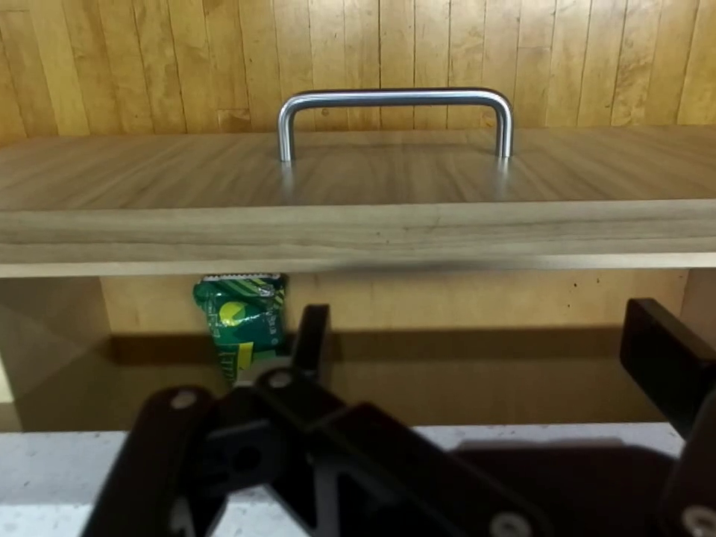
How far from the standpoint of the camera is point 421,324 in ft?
1.030

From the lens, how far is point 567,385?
1.057 ft

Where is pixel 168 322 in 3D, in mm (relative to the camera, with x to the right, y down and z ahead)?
(-108, 31, 317)

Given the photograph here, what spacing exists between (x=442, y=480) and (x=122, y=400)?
0.296 metres

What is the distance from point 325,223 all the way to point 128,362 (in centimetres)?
19.4

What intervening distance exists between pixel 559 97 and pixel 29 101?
0.923 metres

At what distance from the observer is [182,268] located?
0.678 feet

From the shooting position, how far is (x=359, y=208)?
193 mm

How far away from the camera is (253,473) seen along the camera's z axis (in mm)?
118

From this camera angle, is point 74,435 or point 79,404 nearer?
point 74,435

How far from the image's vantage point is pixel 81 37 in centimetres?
93.4

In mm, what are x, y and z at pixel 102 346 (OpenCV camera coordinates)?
(-142, 44, 310)

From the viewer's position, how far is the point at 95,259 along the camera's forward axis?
20.3 cm

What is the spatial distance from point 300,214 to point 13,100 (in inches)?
39.88

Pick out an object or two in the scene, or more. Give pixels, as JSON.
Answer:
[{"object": "drawer handle", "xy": [394, 97]}]

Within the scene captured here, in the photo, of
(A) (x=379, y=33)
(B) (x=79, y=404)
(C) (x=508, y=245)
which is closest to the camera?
(C) (x=508, y=245)

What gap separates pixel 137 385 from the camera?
33.2 cm

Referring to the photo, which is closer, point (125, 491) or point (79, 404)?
point (125, 491)
